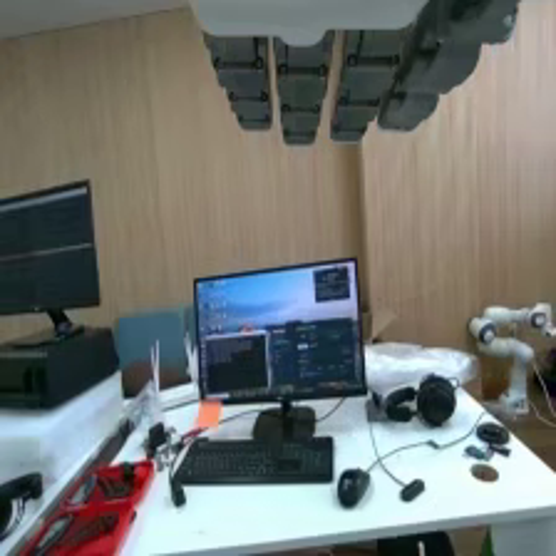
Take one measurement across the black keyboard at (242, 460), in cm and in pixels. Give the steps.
Physical span ~ 42.6 cm
Edge pixels: (184, 460), (331, 460)
Apparent span = 331 - 184 = 147 px
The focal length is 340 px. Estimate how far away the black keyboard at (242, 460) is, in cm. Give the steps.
Distance = focal length * physical span / apparent span = 340 * 42.6 / 147 = 98.5 cm
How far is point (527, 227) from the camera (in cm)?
260.2
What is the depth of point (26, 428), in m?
1.006
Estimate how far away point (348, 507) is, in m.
0.777
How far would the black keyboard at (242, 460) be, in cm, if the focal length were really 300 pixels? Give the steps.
Distance = focal length * physical span / apparent span = 300 * 42.6 / 147 = 86.9 cm
